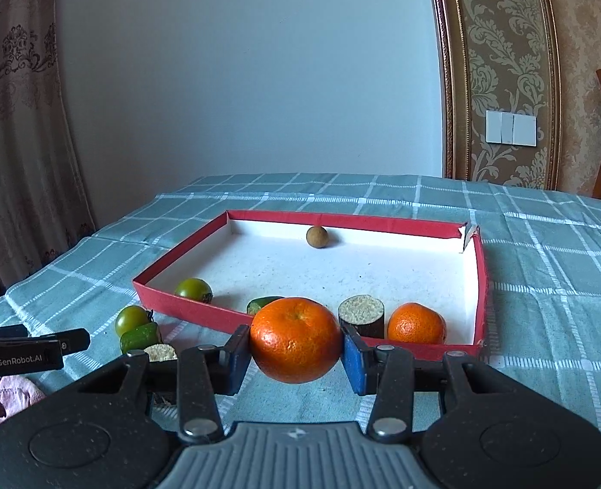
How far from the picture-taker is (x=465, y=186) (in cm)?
55.4

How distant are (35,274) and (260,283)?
425mm

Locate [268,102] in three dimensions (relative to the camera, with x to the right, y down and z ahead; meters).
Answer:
(-0.090, -0.401, 0.849)

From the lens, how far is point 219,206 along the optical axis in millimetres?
573

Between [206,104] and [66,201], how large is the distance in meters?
0.640

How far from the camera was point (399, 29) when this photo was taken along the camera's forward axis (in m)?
0.693

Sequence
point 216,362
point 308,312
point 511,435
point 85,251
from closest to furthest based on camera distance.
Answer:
point 511,435, point 216,362, point 308,312, point 85,251

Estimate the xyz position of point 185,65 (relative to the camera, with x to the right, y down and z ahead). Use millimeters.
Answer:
(-345, -543, 823)

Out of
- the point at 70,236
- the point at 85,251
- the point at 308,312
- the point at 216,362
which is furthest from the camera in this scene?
the point at 70,236

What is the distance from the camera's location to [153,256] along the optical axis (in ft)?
1.367

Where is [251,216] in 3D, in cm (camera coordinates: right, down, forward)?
(-6.5, -3.8, 42.7)

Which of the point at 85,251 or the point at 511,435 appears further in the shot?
the point at 85,251

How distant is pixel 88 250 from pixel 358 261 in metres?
0.445

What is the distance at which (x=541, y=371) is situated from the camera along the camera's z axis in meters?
0.176

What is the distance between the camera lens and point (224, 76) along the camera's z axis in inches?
32.60

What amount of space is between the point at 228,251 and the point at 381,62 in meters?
0.681

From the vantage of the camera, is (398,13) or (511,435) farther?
(398,13)

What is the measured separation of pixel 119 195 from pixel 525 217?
117.8cm

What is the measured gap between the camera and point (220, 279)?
1.120ft

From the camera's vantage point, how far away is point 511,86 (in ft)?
2.161

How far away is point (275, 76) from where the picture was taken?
2.668ft

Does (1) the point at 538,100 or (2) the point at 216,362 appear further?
(1) the point at 538,100

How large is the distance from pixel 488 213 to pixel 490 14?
62.3 centimetres
